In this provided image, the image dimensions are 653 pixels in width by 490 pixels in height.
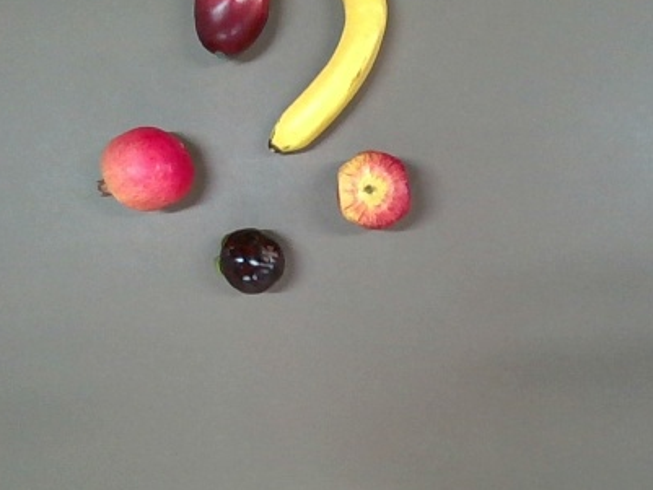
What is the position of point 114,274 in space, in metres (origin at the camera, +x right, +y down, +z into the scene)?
(-0.211, 0.031, 0.650)

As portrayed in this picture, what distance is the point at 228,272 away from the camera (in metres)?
0.586

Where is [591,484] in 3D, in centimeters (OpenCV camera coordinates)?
(26.8, 24.2, 60.1)

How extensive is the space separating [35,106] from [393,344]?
42.1 centimetres

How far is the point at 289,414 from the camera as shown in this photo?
63.5 cm

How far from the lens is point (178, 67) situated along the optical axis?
631 mm

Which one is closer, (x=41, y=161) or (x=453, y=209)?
(x=453, y=209)

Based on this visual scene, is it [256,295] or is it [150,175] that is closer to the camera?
[150,175]

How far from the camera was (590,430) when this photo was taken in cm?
59.8

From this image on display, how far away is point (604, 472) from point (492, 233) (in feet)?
0.882

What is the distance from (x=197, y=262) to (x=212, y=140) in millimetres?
120

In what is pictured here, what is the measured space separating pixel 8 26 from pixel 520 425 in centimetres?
63.3

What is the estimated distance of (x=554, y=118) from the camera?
587 mm

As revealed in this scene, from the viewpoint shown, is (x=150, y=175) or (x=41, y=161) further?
(x=41, y=161)

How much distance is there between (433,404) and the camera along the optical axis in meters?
0.616

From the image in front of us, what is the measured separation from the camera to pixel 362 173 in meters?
0.552

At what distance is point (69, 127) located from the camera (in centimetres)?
64.7

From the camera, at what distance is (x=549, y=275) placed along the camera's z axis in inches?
23.43

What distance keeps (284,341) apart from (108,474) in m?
0.239

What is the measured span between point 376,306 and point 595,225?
0.224 meters

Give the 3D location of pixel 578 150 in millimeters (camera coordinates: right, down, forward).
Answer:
(238, -89, 585)
